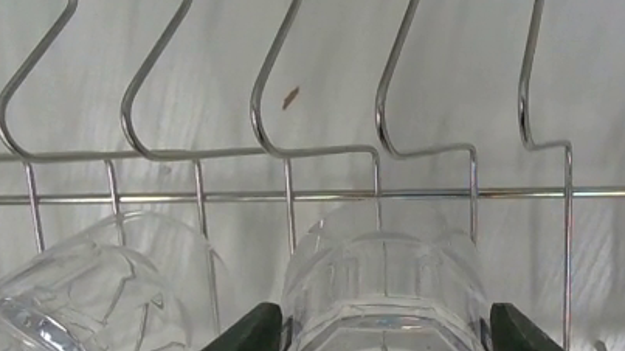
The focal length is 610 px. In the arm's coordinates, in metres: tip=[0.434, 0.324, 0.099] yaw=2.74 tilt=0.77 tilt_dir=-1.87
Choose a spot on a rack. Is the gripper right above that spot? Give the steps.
Rack: pixel (559, 194)
Spot straight below the gripper: (386, 314)
Offset right in the image ~ 0.053 m
Offset up in the image ~ 0.027 m
Image right, in the arm's axes = (cos(yaw), sin(yaw)) = (cos(2.74), sin(2.74)) = (-0.920, 0.391)
Image up, in the arm's axes = (-sin(yaw), cos(yaw)) = (-0.391, -0.920)
Move = offset right * image right + offset up * image up = 0.053 * (-0.920, 0.391) + 0.027 * (-0.391, -0.920) = (-0.059, -0.004) m
Goal = tip + move = (0.434, 0.324) + (-0.059, -0.004) = (0.375, 0.320) m
Distance to move = sqrt((-0.059)**2 + (-0.004)**2) = 0.059 m
Lined up (within 0.02 m)? 0.059 >= 0.02, so no
